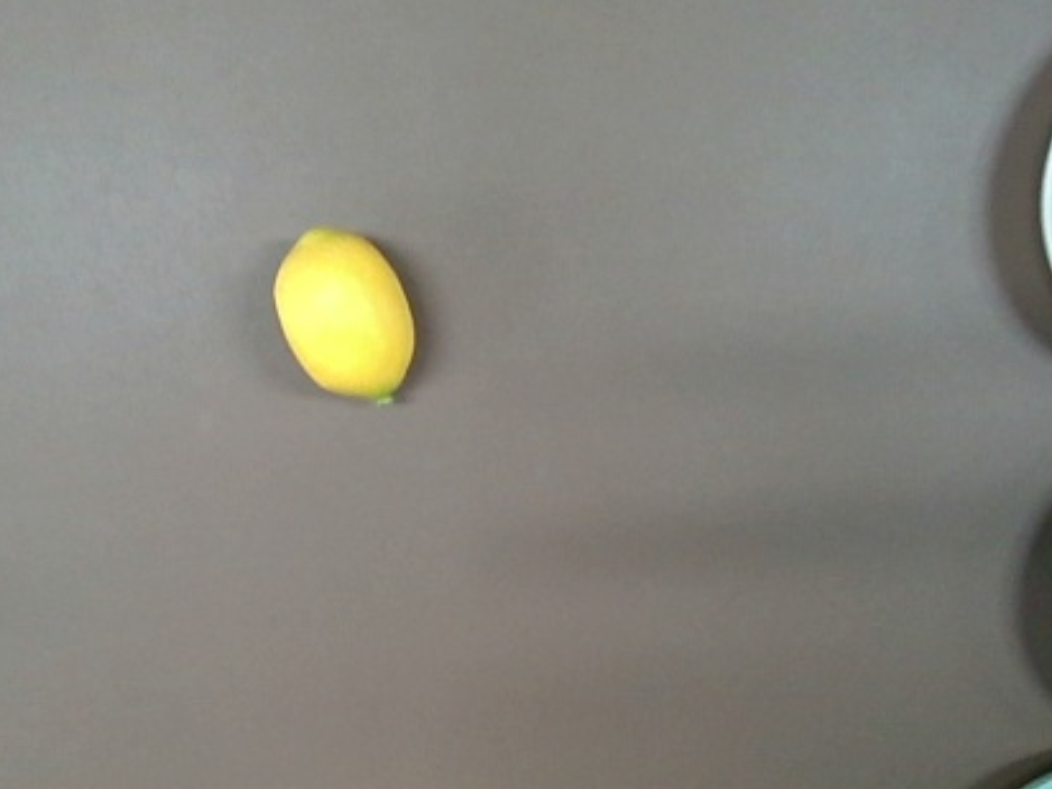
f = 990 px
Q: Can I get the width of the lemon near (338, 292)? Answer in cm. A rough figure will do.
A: approximately 6 centimetres
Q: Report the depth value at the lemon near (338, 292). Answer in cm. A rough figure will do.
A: approximately 48 centimetres
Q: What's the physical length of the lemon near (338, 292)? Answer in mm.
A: approximately 90 millimetres
